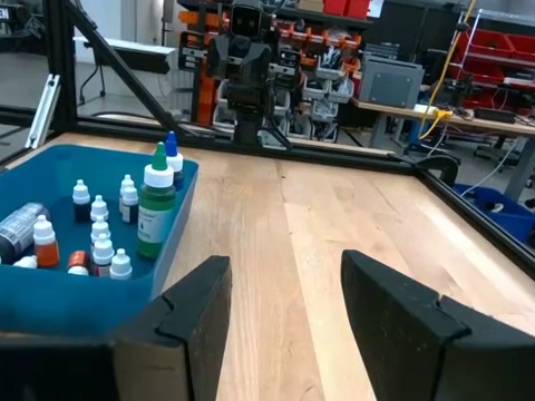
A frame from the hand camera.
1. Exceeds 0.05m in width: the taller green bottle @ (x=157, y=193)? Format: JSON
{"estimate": false}
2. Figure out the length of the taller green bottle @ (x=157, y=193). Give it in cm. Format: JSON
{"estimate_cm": 11.6}
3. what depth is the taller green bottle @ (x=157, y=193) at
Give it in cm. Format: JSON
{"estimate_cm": 34.3}
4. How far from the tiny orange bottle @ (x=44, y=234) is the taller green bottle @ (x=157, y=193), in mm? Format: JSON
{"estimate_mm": 103}
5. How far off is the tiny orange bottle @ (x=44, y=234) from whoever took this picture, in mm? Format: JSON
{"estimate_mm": 313}
